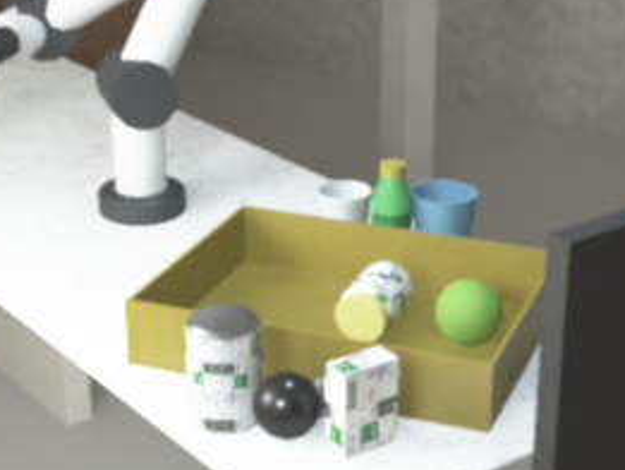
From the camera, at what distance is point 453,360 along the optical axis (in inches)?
54.76

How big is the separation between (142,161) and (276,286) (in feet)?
0.97

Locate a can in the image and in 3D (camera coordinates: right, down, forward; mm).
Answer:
(223,368), at (-84, 127, 1373)

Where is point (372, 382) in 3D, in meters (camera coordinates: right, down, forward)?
(0.056, 0.138, 1.348)

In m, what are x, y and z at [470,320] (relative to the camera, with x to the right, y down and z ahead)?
(0.169, 0.091, 1.535)

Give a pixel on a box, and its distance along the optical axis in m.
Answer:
(360,404), 1.348 m

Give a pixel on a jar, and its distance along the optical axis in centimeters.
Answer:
[374,300], 155.2 centimeters

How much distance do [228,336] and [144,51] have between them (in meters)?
0.60

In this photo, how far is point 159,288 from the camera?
62.08 inches

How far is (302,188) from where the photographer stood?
6.692 ft

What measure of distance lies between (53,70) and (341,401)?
4.660ft

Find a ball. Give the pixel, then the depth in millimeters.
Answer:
[286,406], 1357 millimeters

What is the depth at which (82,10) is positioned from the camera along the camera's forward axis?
1936 mm

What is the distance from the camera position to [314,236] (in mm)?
1743

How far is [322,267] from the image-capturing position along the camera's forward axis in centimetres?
175.5

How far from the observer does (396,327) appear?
63.71 inches

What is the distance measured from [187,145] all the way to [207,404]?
0.88 meters

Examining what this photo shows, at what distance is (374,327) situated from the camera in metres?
1.56
